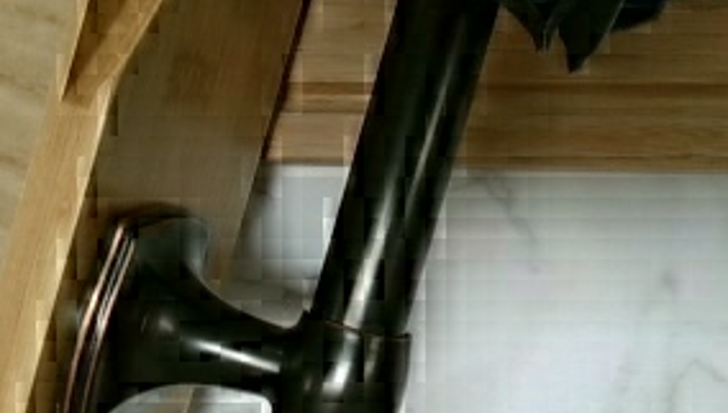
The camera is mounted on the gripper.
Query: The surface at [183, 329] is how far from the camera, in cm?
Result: 15.1 cm.
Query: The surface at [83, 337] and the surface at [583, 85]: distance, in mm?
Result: 158 mm.
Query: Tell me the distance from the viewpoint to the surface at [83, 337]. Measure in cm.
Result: 14.5 cm.
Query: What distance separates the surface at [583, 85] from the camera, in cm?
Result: 23.5 cm.
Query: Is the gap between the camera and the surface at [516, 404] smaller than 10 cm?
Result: No.
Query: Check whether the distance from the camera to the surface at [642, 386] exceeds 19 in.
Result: No.
